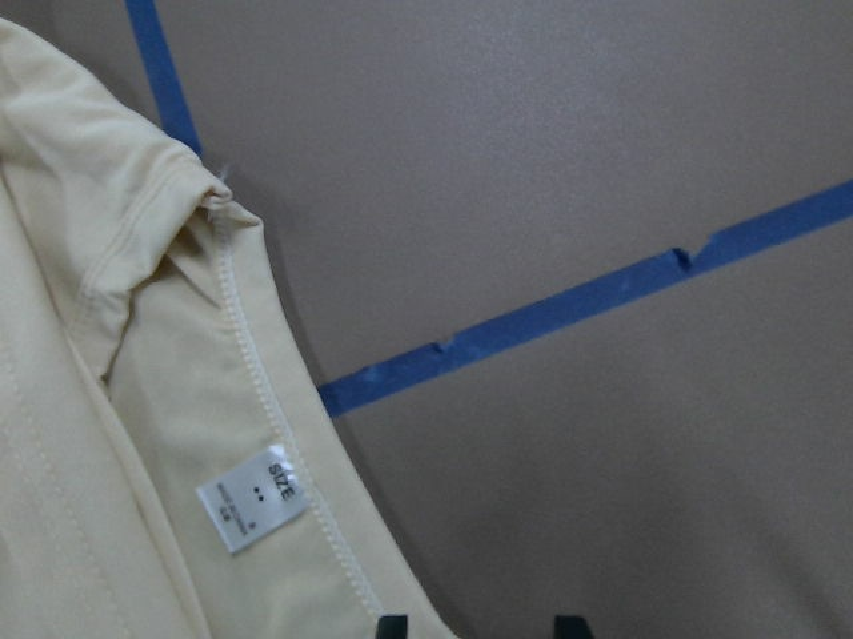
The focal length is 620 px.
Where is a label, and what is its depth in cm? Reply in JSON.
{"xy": [249, 499], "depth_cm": 17.4}
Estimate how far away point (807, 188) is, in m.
0.179
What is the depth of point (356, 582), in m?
0.166
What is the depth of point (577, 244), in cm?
18.3
